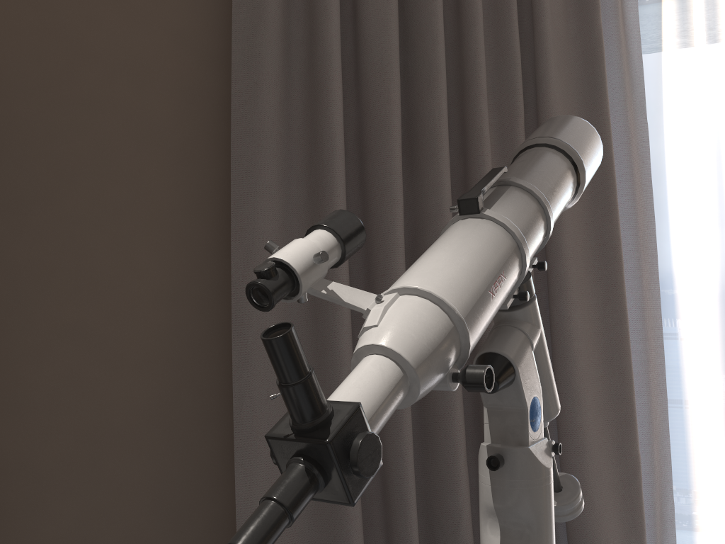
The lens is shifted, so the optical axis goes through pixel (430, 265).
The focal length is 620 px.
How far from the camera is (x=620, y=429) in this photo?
4.58 ft

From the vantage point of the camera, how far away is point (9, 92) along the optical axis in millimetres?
1215

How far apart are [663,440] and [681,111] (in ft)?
2.97

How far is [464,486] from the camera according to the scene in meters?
1.27

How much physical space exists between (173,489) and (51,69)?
0.88 metres

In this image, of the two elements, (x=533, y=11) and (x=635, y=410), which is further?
(x=533, y=11)

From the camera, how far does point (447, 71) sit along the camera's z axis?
149 cm

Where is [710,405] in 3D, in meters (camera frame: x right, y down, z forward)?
(0.74, 0.37, 1.66)

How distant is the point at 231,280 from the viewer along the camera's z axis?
125cm

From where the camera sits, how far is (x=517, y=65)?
146 cm

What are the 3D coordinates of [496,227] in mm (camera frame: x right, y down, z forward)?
(70, -41, 663)

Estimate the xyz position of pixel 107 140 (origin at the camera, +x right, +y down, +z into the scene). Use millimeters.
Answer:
(-660, -255, 1270)

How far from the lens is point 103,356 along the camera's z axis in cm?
123

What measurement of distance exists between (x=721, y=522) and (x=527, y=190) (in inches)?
57.6

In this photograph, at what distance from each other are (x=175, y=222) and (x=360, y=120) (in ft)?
1.47

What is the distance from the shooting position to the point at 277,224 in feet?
4.20

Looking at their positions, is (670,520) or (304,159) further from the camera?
(670,520)

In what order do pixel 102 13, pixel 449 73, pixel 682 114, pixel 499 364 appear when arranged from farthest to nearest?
pixel 682 114 → pixel 449 73 → pixel 102 13 → pixel 499 364

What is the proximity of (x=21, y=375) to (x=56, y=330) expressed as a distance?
0.10m

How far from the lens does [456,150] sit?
1.46 metres

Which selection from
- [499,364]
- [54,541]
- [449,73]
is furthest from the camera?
[449,73]

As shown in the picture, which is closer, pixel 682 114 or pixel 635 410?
pixel 635 410

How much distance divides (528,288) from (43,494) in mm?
1034
